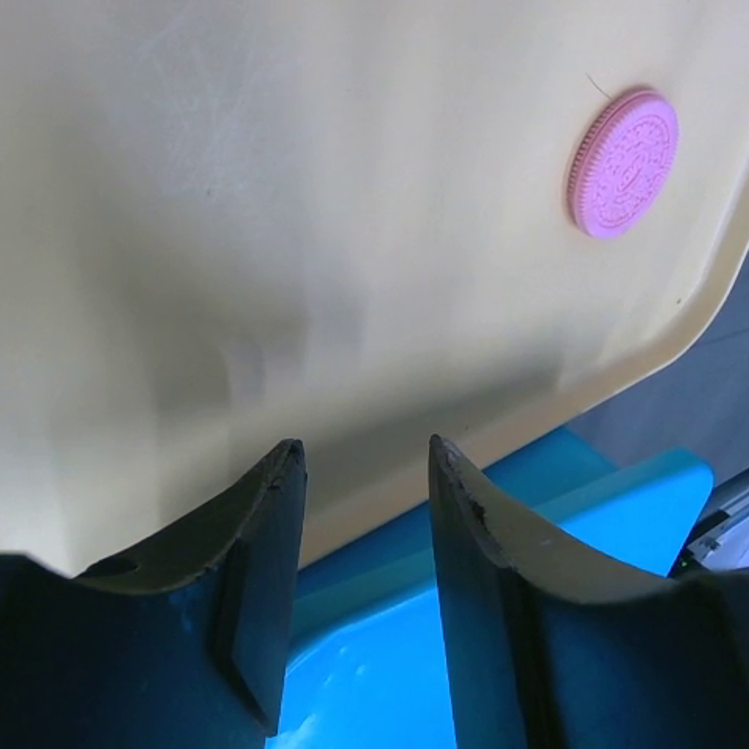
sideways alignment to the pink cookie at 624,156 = right: 8.0 centimetres
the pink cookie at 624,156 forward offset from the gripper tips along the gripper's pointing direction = 9.1 centimetres
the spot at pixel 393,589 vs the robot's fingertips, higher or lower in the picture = lower
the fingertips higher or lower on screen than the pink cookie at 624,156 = lower
